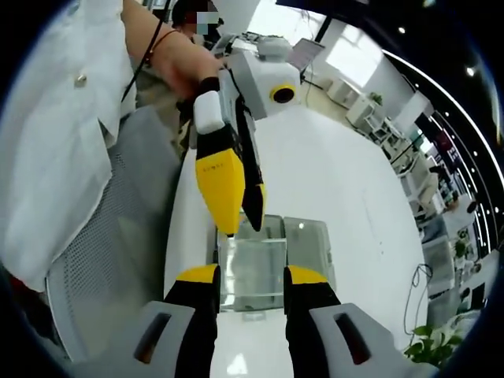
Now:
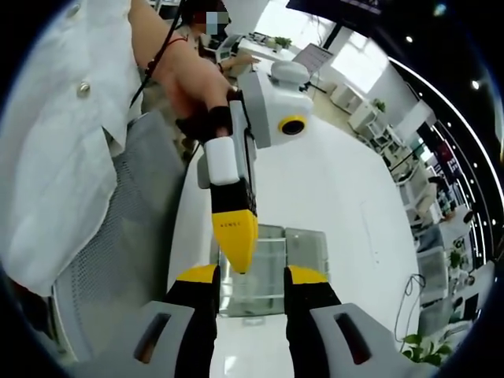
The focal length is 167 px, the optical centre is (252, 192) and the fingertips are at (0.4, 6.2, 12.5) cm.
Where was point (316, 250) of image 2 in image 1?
[318, 240]
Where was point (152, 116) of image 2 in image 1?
[146, 111]
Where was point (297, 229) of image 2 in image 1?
[296, 218]
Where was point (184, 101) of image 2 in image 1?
[181, 83]
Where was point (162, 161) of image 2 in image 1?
[158, 157]
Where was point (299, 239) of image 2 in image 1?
[299, 230]
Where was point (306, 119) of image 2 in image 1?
[295, 88]
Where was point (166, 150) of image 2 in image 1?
[163, 147]
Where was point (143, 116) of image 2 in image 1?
[137, 111]
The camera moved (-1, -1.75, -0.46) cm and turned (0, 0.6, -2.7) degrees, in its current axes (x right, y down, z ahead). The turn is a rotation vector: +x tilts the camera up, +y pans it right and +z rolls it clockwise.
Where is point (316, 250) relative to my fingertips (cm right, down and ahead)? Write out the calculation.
Match in image 1: (318, 240)
Lens distortion: small
Without the rotation = (318, 240) rotated by (0, -0.6, 2.7) degrees = (314, 243)
Parallax in y = 243 - 250 = -7 px, too small to triangulate
Depth by eye: about 32.5 cm
Right of the camera: about 13.8 cm
Down from the camera: about 12.3 cm
Offset = (right, down, depth) - fingertips = (13.8, 12.3, 32.5) - (0.4, 6.2, 12.5) = (13.4, 6.1, 20.0) cm
Is that point where the fingertips would close? no
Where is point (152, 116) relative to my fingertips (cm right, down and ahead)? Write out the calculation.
Match in image 1: (146, 111)
Lens distortion: too large to triangulate
Depth by eye: about 20.6 cm
Right of the camera: about -15.7 cm
Down from the camera: about -11.9 cm
Offset = (right, down, depth) - fingertips = (-15.7, -11.9, 20.6) - (0.4, 6.2, 12.5) = (-16.1, -18.1, 8.1) cm
Is that point where the fingertips would close? no
